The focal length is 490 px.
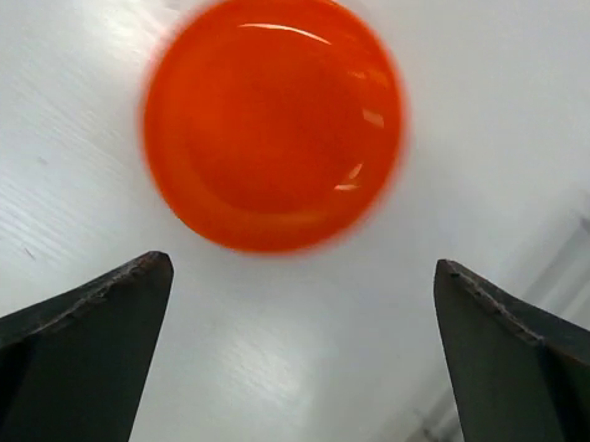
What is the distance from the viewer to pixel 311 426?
1.192 feet

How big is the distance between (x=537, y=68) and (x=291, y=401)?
28.4cm

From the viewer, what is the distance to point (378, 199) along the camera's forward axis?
1.023 ft

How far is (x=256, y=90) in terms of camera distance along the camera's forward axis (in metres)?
0.28

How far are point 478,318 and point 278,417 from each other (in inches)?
11.20

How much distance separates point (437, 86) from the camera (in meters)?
0.30

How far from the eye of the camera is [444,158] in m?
0.32

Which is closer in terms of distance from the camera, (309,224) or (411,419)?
(309,224)

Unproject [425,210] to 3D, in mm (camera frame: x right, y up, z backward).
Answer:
(88, 7, -324)

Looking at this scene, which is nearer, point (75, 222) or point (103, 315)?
point (103, 315)

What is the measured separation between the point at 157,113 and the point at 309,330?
0.17 metres

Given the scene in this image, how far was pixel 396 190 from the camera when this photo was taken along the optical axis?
318 mm

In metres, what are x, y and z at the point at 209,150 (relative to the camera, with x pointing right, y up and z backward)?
(-0.050, 0.041, -0.289)

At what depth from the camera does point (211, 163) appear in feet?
0.96

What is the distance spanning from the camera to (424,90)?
0.30 m

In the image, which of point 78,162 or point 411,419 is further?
point 411,419

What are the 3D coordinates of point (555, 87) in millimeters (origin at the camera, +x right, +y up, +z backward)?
(173, 88, -311)

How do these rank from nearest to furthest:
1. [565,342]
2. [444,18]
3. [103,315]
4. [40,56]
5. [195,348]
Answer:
[565,342] < [103,315] < [40,56] < [444,18] < [195,348]

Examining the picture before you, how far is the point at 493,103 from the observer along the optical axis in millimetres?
309

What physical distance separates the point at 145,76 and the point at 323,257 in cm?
15.5

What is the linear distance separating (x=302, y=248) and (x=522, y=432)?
0.788 feet

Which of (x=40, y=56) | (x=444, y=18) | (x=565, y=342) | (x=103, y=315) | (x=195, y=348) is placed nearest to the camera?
(x=565, y=342)

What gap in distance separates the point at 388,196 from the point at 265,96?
102 mm
